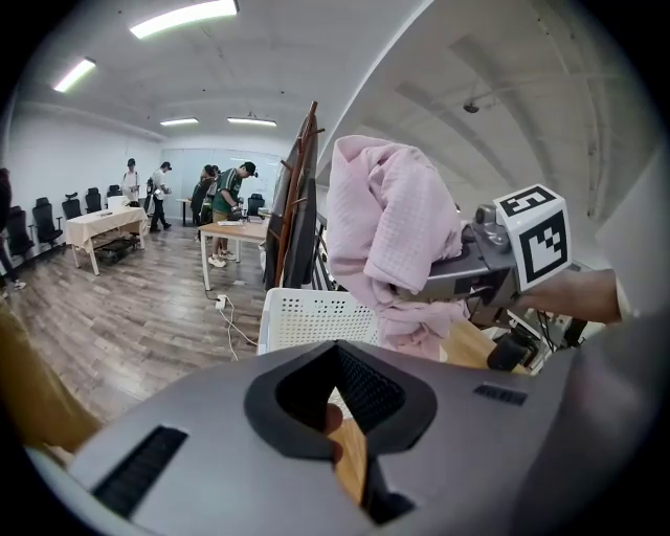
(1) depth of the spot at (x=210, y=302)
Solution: 1.40 meters
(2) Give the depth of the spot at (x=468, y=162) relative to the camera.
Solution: 3.34 meters
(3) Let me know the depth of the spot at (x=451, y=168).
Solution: 4.01 meters
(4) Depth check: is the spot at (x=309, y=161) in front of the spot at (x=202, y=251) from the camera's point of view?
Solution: yes
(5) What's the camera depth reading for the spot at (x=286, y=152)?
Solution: 3.90 meters
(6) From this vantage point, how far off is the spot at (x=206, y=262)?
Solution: 1.43 meters
